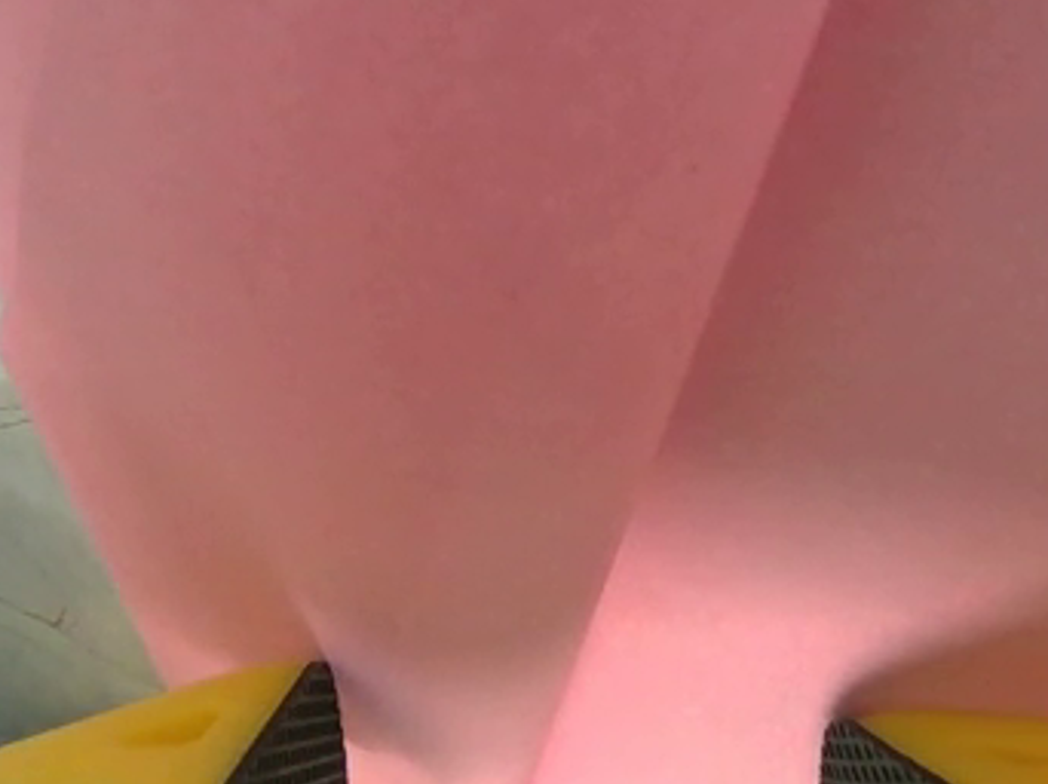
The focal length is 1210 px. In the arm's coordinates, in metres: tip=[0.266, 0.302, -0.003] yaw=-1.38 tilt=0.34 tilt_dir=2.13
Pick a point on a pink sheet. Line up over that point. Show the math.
Pink sheet: pixel (789, 102)
Going straight down, the gripper lands at: (614, 721)
Gap right in the picture ≈ 0.011 m
Gap up in the picture ≈ 0.056 m
Picture right, in the arm's axes = (cos(yaw), sin(yaw)) = (cos(-1.38), sin(-1.38)) = (0.190, -0.982)
Picture up, in the arm's axes = (-sin(yaw), cos(yaw)) = (0.982, 0.190)
Move = gap right × picture right + gap up × picture up = 0.011 × (0.190, -0.982) + 0.056 × (0.982, 0.190) = (0.057, 0.000) m
New position = tip + move = (0.266, 0.302) + (0.057, 0.000) = (0.323, 0.302) m
Distance to move = √(0.057² + 0.000²) = 0.057 m
Lined up already (within 0.02 m)? 0.057 ≥ 0.02, so no
